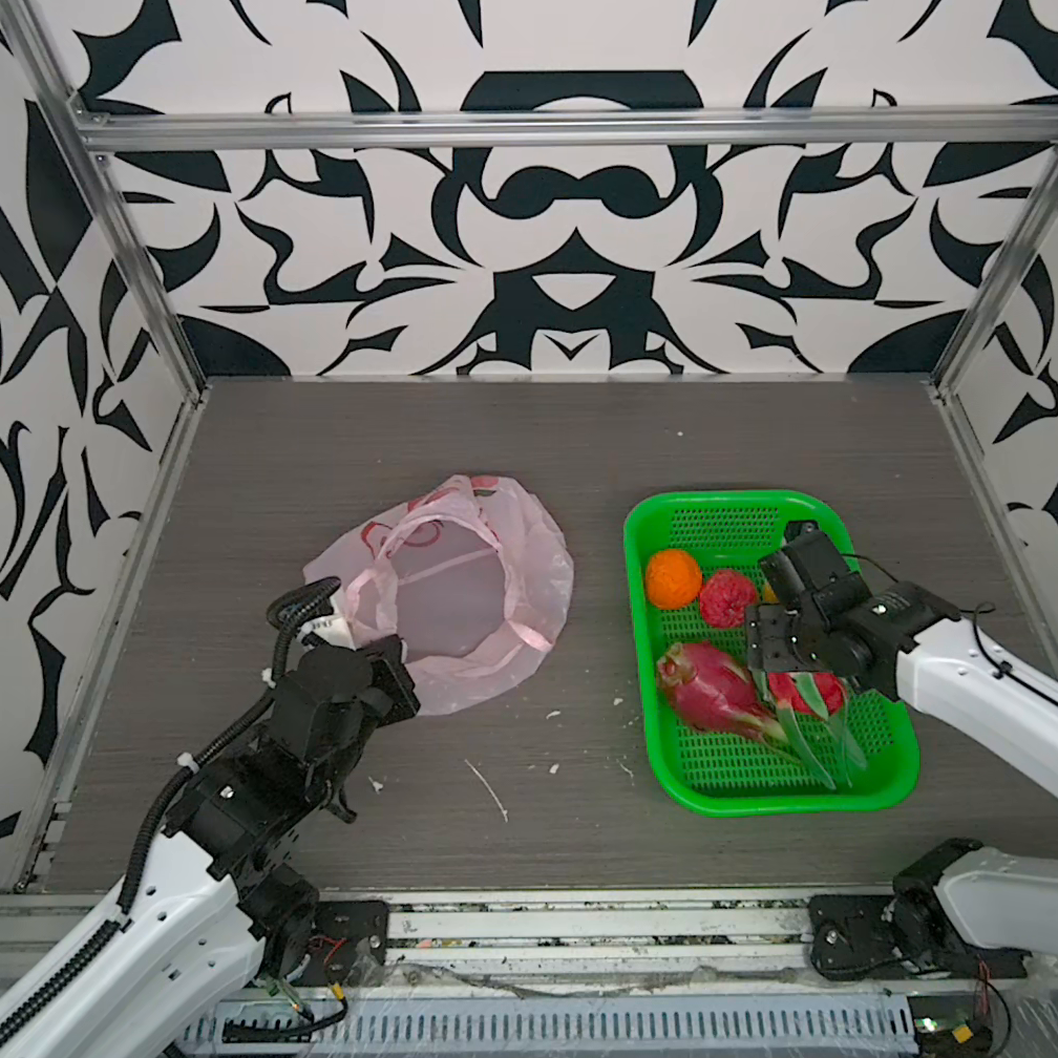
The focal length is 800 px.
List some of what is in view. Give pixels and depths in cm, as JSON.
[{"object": "white slotted cable duct", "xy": [781, 1021], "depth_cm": 71.7}, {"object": "small green-lit circuit board", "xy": [952, 1035], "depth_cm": 71.4}]
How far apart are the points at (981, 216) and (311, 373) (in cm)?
100.4
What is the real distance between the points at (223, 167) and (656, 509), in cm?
70.0
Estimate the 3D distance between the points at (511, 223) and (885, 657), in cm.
74.5
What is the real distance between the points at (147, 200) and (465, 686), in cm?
75.3
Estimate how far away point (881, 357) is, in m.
1.252
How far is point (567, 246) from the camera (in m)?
1.118
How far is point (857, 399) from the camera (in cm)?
123.2
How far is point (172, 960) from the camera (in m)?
0.585
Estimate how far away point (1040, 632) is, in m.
1.010
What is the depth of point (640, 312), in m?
1.201
